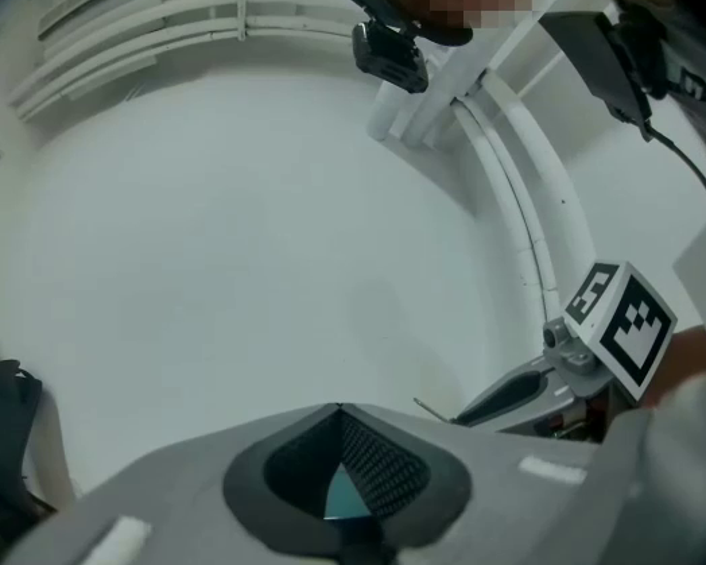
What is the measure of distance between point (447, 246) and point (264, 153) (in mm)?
887

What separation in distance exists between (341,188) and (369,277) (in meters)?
0.385

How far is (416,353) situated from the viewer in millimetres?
701

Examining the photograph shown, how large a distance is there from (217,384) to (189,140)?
1.039 m

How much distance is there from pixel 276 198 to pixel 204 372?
0.648 meters

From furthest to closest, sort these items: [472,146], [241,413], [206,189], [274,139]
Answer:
[472,146], [274,139], [206,189], [241,413]

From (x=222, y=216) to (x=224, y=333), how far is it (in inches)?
16.21

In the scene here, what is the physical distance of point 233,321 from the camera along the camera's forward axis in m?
0.556

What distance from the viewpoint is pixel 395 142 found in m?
0.973

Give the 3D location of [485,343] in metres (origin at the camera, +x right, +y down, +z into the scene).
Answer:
(0.603, 0.262, 0.812)

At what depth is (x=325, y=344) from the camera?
62.0cm

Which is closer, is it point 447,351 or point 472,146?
point 447,351

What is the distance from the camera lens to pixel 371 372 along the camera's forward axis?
0.636 m

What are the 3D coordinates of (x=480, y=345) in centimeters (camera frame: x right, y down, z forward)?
(56.6, 26.9, 79.9)

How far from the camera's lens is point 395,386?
647mm

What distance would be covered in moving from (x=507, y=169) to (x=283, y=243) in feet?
2.724

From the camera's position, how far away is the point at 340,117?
920 millimetres

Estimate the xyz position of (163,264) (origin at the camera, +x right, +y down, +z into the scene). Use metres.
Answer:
(-0.637, -0.074, 0.527)

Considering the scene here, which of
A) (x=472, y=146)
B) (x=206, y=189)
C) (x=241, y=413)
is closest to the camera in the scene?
(x=241, y=413)

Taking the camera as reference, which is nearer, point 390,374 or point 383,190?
point 390,374

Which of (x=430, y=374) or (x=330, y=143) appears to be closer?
(x=430, y=374)

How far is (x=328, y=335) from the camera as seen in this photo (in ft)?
2.067

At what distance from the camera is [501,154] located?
23.49 inches
